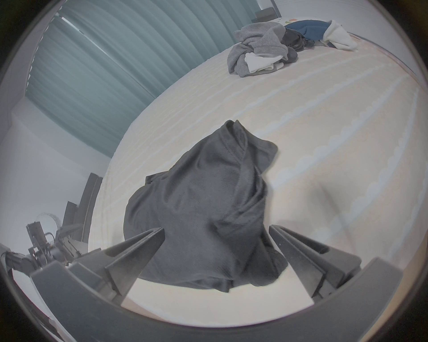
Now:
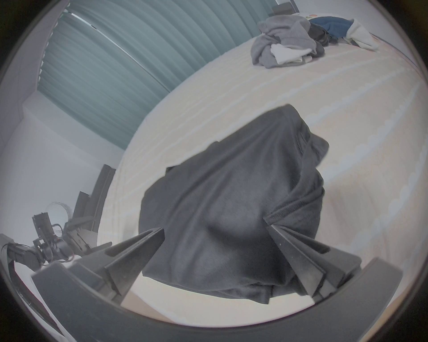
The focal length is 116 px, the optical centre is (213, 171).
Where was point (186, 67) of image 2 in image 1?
[170, 74]
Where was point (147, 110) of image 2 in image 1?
[132, 117]
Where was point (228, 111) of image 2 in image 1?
[202, 121]
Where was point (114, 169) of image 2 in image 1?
[100, 178]
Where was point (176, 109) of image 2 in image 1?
[159, 118]
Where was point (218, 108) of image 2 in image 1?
[194, 118]
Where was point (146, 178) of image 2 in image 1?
[131, 186]
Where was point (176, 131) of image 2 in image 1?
[158, 140]
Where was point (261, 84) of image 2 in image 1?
[233, 94]
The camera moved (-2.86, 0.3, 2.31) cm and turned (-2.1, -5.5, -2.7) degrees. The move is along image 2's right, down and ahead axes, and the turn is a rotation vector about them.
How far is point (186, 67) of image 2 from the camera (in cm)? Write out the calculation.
In image 1: (170, 74)
Lens distortion: too large to triangulate
Depth ≈ 105.3 cm
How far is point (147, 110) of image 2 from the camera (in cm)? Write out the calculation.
In image 1: (132, 117)
Lens distortion: too large to triangulate
Depth ≈ 145.3 cm
